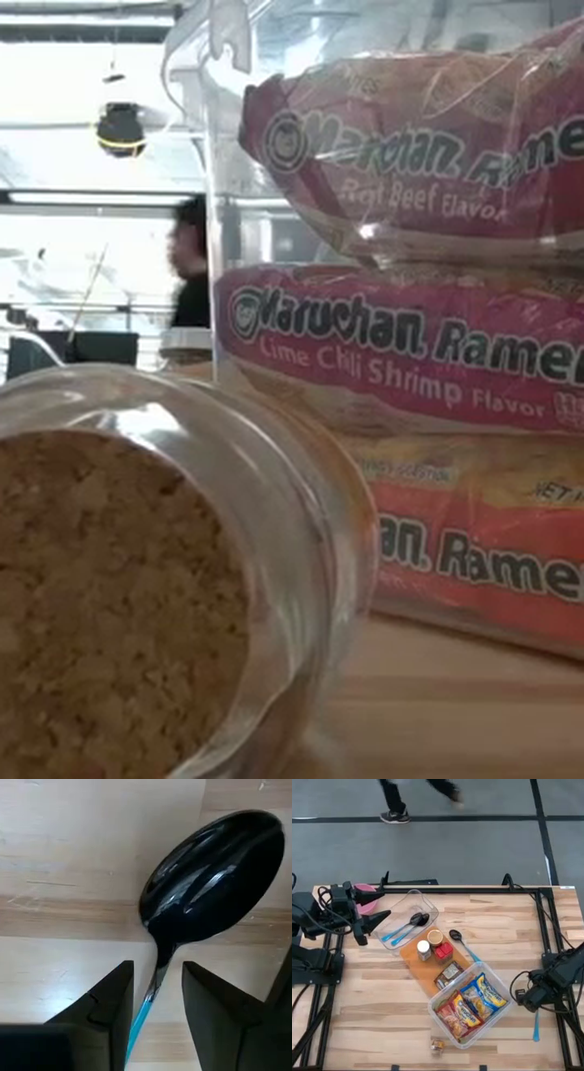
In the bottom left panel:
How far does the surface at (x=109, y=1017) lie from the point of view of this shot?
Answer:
6.2 centimetres
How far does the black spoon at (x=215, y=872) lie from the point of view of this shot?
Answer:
8.6 centimetres
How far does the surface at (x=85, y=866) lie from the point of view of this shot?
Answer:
10.2 centimetres
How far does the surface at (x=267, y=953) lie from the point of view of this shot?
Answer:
13.4 centimetres
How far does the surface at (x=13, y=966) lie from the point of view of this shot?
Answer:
12.1 centimetres
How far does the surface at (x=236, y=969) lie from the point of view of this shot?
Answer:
13.7 centimetres
